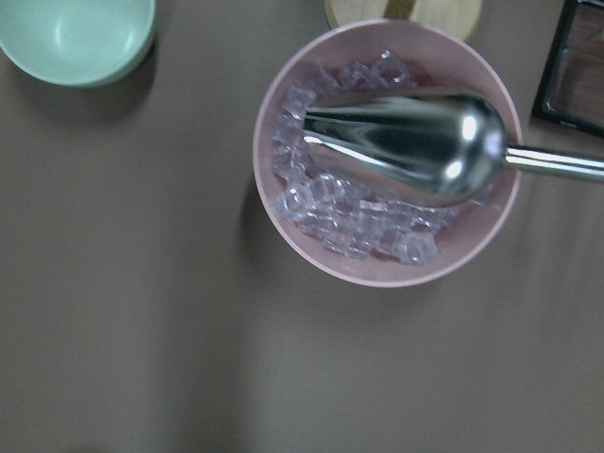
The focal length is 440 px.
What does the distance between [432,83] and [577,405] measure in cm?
33.4

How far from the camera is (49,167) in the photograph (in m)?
0.400

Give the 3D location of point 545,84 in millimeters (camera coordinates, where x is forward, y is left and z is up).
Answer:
(411, -229, 133)

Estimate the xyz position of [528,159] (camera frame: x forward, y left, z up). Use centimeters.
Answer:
(30.1, -15.6, 4.5)

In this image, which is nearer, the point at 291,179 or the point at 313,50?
the point at 313,50

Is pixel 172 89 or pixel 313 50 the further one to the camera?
pixel 172 89

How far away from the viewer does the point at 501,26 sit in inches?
16.41

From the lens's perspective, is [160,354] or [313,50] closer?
[313,50]

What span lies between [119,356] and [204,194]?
168 mm

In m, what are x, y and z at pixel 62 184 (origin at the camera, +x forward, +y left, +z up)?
(0.401, 0.221, 0.037)

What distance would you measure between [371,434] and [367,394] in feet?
0.123

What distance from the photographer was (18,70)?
0.399m

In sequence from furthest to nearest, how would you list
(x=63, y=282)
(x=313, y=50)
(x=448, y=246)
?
(x=63, y=282) → (x=448, y=246) → (x=313, y=50)

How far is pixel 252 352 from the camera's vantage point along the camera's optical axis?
0.406 metres

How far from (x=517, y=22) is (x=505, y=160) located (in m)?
0.197

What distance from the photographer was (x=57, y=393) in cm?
39.9

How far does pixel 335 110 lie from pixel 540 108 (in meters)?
0.219

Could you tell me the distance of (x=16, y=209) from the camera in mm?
399

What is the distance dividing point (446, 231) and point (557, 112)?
0.171m

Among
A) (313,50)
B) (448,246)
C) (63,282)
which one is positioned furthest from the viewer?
(63,282)

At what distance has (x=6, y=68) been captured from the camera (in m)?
0.399

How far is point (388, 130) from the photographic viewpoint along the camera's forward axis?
0.310 metres

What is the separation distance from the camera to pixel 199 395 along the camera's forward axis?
0.404 m
